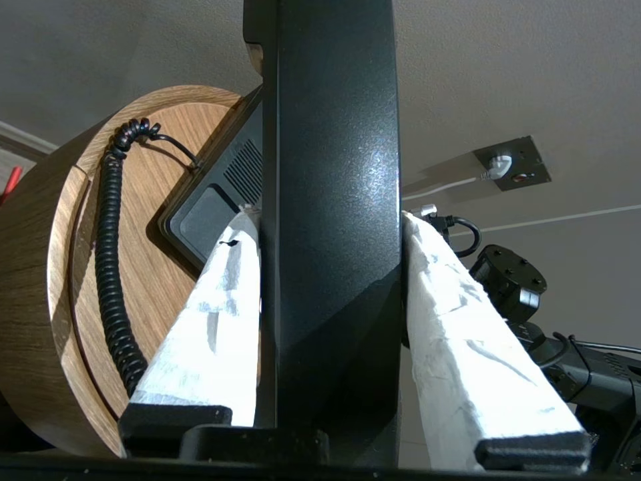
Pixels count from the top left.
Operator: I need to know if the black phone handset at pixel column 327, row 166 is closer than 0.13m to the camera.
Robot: yep
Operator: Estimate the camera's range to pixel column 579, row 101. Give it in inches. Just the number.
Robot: 25.9
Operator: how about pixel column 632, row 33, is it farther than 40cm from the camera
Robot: yep
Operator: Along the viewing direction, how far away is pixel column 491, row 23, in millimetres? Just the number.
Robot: 514
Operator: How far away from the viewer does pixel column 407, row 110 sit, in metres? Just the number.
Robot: 0.670
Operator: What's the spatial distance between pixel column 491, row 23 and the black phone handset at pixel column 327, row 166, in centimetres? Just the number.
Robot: 51.2
